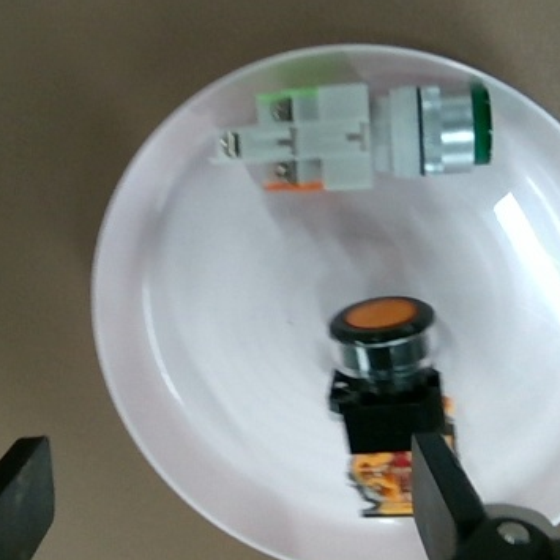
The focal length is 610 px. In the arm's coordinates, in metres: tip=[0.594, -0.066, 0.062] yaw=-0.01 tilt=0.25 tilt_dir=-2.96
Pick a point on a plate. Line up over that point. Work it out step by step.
Plate: at (224, 275)
Where the gripper would land: (285, 354)
Gap right in the picture ≈ -0.023 m
Gap up in the picture ≈ 0.030 m
Picture right, in the arm's axes = (cos(yaw), sin(yaw)) = (cos(-0.01), sin(-0.01)) = (1.000, -0.010)
Picture up, in the arm's axes = (-sin(yaw), cos(yaw)) = (0.010, 1.000)
Move = gap right × picture right + gap up × picture up = -0.023 × (1.000, -0.010) + 0.030 × (0.010, 1.000) = (-0.023, 0.030) m
Goal = tip + move = (0.594, -0.066) + (-0.023, 0.030) = (0.571, -0.036) m
Distance to move = √((-0.023)² + 0.030²) = 0.038 m
Lined up already (within 0.02 m)? 0.038 ≥ 0.02, so no
